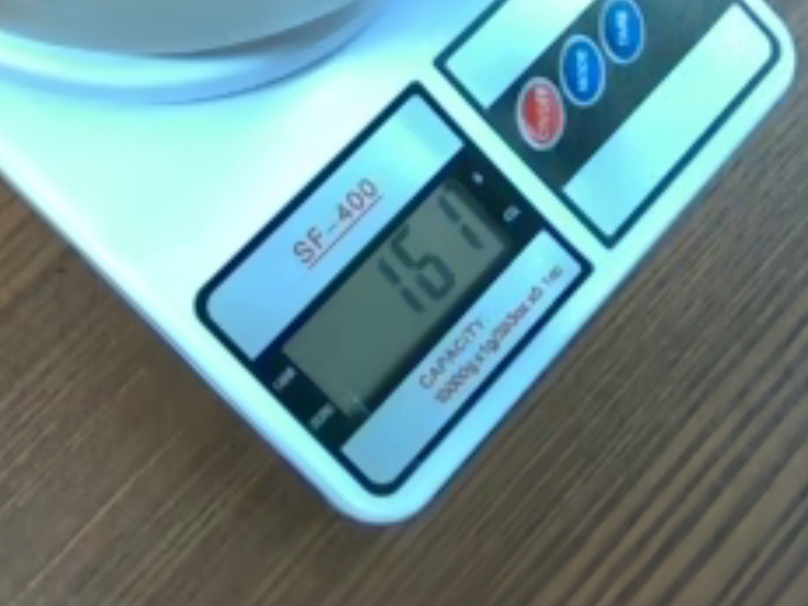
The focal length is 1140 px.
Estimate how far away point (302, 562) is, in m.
0.24
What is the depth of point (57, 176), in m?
0.23
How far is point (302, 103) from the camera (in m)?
0.24
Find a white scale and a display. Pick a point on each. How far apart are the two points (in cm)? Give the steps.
White scale: at (365, 197), depth ~ 23.6 cm
Display: at (404, 288), depth ~ 23.5 cm
Offset in the image plane ~ 2.0 cm
Depth offset = 23.6 - 23.5 = 0.1 cm
Total distance = sqrt(offset in the image plane**2 + depth offset**2) = sqrt(2.0**2 + 0.1**2) = 2.0 cm
